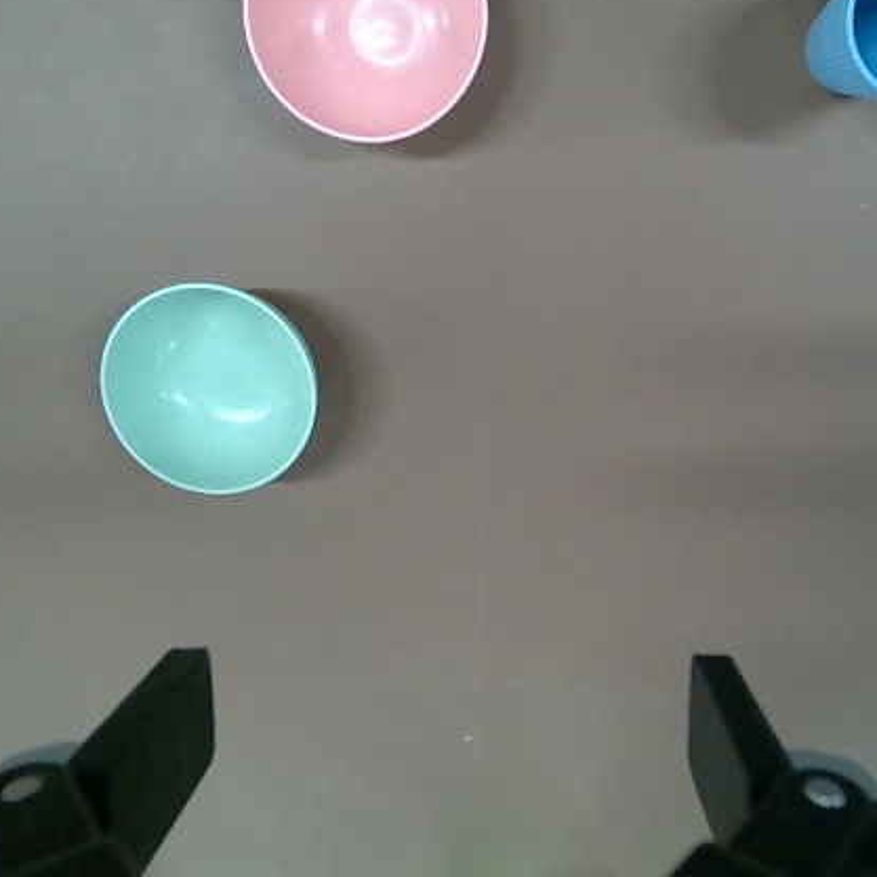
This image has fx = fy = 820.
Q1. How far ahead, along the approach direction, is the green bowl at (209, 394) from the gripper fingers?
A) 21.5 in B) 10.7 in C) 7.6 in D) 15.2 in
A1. D)

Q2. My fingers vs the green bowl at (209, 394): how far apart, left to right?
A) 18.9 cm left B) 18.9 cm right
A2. A)

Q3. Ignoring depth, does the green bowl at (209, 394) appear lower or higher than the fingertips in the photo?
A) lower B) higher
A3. B)

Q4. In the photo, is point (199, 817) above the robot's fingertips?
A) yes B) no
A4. B)

